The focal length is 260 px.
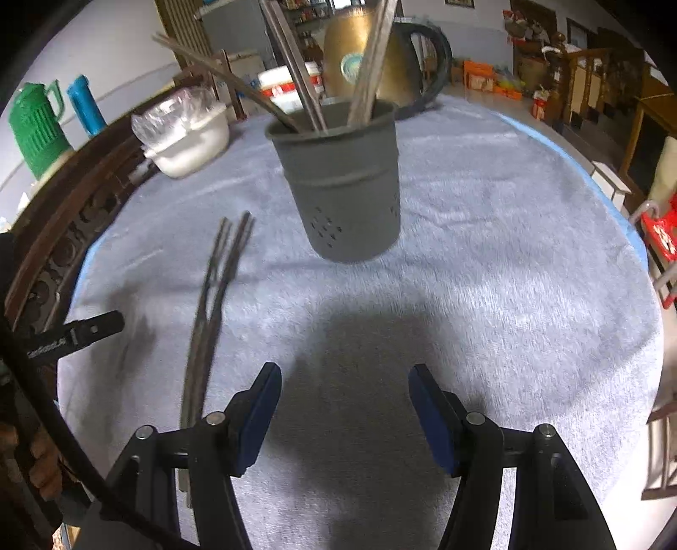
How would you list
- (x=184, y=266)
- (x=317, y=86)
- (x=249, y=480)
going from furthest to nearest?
(x=317, y=86), (x=184, y=266), (x=249, y=480)

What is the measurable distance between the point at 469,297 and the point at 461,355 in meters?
0.040

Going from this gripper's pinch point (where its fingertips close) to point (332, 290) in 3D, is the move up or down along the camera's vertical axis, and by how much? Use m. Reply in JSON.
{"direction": "up", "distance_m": 0.042}

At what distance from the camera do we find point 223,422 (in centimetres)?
7.1

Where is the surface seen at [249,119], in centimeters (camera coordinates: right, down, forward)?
(-23.7, -45.6, 51.6)

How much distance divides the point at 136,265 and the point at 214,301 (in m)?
0.180

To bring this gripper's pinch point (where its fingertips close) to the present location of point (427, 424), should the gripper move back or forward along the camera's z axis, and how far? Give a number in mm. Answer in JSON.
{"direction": "back", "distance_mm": 43}

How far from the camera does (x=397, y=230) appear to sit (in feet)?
0.609

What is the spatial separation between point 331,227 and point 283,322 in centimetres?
7.0

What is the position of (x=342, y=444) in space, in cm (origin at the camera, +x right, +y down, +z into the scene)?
(0.0, 7.8, 12.4)

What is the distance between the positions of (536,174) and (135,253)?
53.0 centimetres

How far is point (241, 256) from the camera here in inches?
8.48

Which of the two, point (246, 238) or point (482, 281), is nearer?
point (482, 281)

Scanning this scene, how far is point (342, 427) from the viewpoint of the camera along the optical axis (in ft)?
0.423

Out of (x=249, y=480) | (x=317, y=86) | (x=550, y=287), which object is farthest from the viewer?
(x=317, y=86)

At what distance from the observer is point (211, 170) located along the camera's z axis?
359mm

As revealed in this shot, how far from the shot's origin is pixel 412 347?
0.147 meters

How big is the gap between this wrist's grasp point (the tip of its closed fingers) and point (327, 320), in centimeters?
4.4

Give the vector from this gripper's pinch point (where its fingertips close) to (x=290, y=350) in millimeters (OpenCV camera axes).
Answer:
(-33, -4, 30)

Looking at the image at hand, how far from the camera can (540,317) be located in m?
0.137

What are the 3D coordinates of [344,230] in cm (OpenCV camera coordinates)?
(0.1, -4.3, 16.1)

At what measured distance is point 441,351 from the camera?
14.2 cm

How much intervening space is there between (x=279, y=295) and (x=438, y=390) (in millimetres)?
129

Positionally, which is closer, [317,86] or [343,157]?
[343,157]

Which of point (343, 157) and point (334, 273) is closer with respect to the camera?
point (343, 157)

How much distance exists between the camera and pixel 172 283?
218mm

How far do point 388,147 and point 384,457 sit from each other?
0.547ft
